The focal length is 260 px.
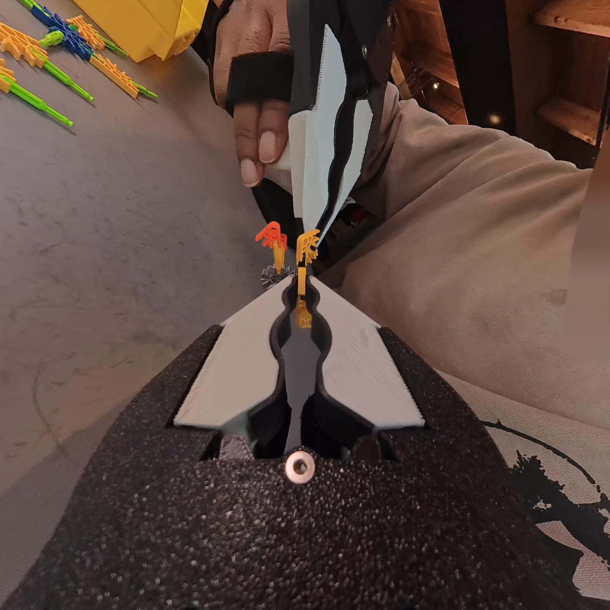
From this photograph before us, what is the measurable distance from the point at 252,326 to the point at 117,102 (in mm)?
279

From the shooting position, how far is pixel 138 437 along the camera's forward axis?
0.06 m

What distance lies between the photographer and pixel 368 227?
0.43 meters

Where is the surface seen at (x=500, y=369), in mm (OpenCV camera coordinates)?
(167, 56, 219)

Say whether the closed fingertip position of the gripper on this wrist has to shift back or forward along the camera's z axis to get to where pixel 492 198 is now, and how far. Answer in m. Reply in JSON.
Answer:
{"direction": "forward", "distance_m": 0.137}

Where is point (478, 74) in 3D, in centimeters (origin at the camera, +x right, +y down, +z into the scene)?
(231.9, -308.8, 342.4)

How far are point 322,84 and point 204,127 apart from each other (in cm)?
30.5

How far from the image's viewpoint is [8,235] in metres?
0.12

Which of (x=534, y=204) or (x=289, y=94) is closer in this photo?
(x=289, y=94)

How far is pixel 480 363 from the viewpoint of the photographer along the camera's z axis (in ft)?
0.75

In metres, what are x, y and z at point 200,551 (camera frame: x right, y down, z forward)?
(-0.017, 0.040, 0.041)

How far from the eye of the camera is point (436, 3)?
3.86 meters

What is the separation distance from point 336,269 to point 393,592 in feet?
1.31

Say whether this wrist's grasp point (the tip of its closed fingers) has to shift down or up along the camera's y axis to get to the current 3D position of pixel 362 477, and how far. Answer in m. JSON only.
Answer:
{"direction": "down", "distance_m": 0.048}

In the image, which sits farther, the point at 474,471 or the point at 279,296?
the point at 279,296

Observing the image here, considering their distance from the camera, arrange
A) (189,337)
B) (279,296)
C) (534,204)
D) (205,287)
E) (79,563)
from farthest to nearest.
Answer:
(534,204) > (205,287) > (189,337) > (279,296) > (79,563)

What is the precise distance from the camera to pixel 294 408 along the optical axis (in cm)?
21.3

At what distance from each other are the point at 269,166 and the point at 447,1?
4929 millimetres

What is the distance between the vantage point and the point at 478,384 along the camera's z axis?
22.2 cm

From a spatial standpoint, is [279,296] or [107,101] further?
[107,101]

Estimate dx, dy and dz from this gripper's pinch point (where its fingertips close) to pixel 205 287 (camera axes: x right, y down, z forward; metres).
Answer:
(-0.079, 0.001, 0.049)

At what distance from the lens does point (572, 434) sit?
0.572 ft

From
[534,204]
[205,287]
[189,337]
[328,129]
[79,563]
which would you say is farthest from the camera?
[534,204]

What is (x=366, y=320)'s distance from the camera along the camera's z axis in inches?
3.98

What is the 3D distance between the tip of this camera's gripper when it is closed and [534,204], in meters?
0.28

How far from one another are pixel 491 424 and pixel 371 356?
184 millimetres

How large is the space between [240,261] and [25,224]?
5.95 inches
